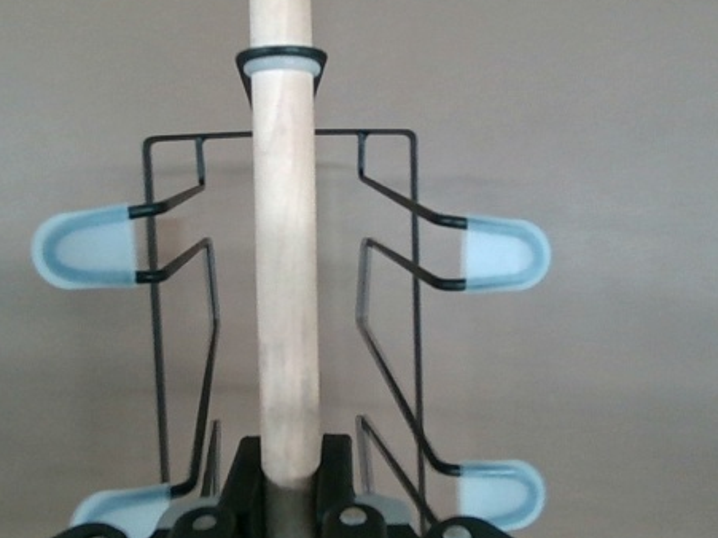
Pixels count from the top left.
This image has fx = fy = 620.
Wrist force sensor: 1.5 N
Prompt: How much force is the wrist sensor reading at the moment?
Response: The wrist force sensor is reading 1.5 N.

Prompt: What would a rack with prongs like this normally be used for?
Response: Hanging or holding items

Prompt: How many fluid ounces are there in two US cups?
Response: There are 16 US fluid ounces in two US cups.

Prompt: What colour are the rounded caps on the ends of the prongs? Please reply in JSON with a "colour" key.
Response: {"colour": "light blue"}

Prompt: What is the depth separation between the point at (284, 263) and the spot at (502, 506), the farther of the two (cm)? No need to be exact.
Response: Approx. 3cm.

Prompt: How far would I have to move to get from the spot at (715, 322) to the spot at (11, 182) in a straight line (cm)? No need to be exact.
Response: Approx. 48cm.

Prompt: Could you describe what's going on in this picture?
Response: A rack made of bent wire, with capped prongs sticking out on both sides, is seen against a plain grey surface. A pale, wood-like rod runs up the middle and passes through a ring at the top. Dark gripper parts are visible at the bottom edge, on either side of the rod.

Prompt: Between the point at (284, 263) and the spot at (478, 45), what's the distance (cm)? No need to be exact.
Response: Approx. 32cm.

